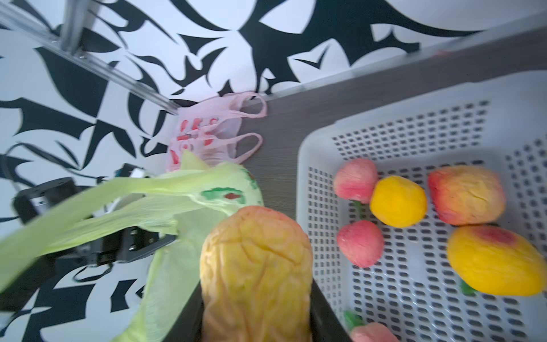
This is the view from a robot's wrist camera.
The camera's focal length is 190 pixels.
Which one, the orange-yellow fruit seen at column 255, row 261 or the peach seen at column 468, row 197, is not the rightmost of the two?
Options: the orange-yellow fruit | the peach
the orange-yellow fruit
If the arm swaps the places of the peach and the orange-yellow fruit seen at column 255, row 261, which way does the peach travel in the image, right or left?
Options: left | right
left
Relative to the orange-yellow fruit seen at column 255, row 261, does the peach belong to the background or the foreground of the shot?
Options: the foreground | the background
the background
